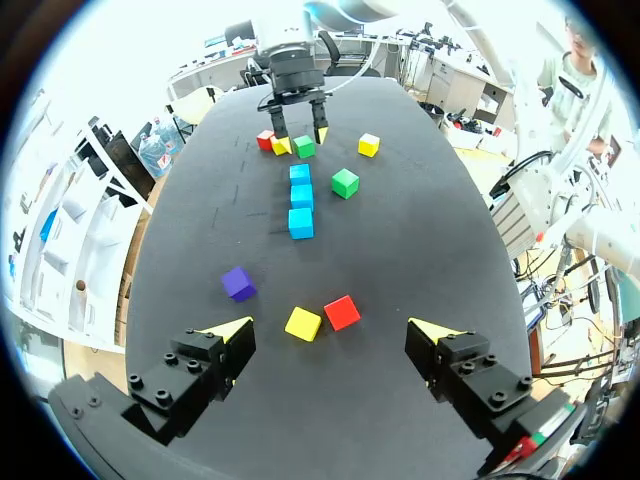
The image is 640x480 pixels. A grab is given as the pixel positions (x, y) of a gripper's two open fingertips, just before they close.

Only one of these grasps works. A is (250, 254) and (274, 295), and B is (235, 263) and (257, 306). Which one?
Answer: B

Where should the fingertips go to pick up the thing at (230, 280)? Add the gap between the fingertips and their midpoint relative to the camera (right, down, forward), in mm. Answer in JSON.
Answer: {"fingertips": [[226, 296], [258, 275]], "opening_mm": 53, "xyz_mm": [-114, 55, 255]}

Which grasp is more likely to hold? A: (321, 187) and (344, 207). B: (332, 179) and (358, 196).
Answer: B

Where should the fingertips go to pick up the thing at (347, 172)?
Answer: [[326, 178], [362, 200]]

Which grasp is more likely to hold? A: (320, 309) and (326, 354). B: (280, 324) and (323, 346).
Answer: B

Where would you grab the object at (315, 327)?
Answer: [[303, 303], [311, 348]]

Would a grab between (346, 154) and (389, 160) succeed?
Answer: No

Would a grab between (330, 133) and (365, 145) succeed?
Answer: No

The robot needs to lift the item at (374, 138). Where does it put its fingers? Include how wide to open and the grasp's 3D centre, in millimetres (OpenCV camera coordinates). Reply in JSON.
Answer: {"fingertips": [[356, 143], [382, 153]], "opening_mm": 54, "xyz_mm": [76, -185, 371]}

